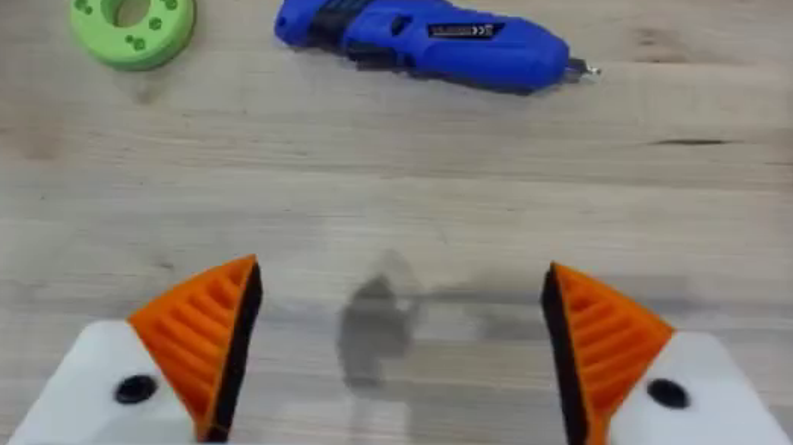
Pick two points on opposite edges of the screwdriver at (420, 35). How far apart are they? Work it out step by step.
Actual span ~ 22.1 cm
Opposite edges: (280, 12), (587, 63)
Span in pixels = sqrt((587 - 280)**2 + (63 - 12)**2) = 311 px
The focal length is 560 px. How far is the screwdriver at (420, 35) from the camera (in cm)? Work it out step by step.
Distance = focal length * actual span / span in pixels = 560 * 22.1 / 311 = 39.8 cm
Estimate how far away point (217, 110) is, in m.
0.419
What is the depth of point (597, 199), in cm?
39.5
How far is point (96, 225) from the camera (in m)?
0.416
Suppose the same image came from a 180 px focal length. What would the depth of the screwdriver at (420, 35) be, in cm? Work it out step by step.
Distance = focal length * actual span / span in pixels = 180 * 22.1 / 311 = 12.8 cm
